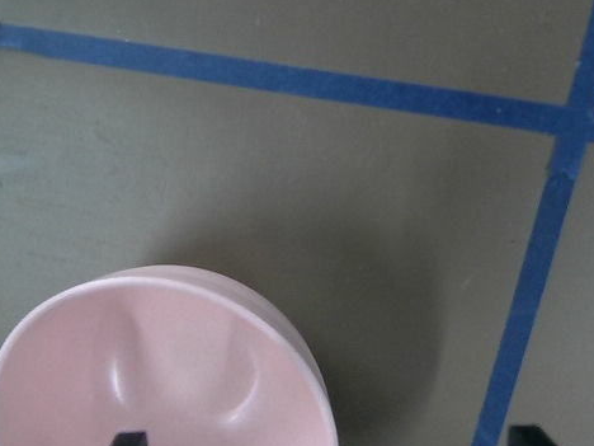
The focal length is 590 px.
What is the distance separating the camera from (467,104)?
205 mm

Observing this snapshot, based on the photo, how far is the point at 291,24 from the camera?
0.672ft

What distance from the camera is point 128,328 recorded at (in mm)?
242

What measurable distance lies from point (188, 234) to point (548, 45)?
0.14 m

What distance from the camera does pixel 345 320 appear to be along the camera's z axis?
231 mm

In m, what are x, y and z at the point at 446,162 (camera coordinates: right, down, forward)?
(0.053, -0.022, 0.211)

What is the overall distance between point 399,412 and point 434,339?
3.5 centimetres

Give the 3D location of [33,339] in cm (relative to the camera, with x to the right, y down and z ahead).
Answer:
(-9.0, 4.0, 19.9)

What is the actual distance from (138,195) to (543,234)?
0.15 m

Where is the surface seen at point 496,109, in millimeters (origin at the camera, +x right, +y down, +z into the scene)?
(68, -39, 205)

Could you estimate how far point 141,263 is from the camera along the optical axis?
0.771 feet

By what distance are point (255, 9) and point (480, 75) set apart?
0.263 ft

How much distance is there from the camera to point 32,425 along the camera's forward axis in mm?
213

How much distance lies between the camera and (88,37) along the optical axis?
214 mm

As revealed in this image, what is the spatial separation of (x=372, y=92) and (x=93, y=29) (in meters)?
0.10

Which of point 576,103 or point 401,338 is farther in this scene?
point 401,338

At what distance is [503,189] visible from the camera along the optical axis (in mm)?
211

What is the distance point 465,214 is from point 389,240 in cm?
2.9

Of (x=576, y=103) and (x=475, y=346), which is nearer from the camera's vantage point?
(x=576, y=103)

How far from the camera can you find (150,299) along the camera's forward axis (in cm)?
23.5
